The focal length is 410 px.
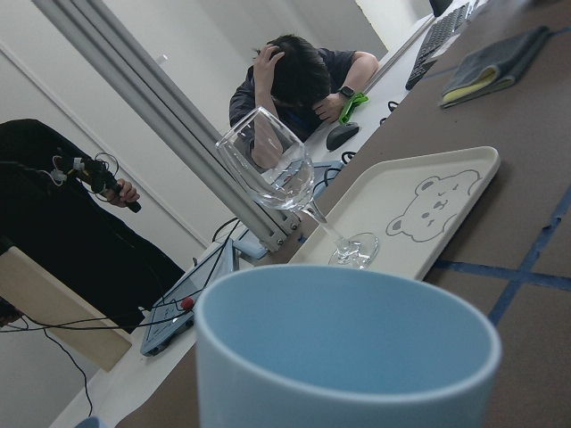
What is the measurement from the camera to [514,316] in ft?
0.929

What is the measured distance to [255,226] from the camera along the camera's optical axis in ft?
2.028

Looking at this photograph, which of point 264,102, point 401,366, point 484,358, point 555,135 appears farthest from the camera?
point 264,102

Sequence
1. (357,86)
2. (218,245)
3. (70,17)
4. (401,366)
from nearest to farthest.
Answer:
(401,366), (70,17), (218,245), (357,86)

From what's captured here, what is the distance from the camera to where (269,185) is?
16.12 inches

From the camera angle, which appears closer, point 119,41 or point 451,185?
point 451,185

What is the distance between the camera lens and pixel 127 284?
4.581 feet

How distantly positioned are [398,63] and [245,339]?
1.373 metres

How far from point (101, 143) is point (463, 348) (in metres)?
2.442

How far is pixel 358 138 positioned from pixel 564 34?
1.953 ft

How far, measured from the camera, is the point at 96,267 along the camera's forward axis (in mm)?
1325

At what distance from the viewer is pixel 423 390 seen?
0.476ft

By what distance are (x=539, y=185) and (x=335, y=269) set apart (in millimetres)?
278

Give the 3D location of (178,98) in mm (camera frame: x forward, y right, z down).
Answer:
(561, -145, -160)

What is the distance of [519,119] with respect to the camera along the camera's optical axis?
45.4cm

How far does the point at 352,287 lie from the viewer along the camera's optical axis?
0.547 feet

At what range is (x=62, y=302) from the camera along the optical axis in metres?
1.052

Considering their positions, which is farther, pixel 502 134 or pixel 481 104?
pixel 481 104

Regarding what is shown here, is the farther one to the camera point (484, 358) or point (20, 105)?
point (20, 105)

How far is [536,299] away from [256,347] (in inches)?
8.60

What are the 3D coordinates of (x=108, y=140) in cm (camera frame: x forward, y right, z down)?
(230.6, -98.7, -42.3)

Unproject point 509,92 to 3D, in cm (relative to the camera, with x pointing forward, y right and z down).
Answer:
(51.1, 27.6, -15.3)

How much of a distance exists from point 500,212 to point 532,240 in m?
0.051
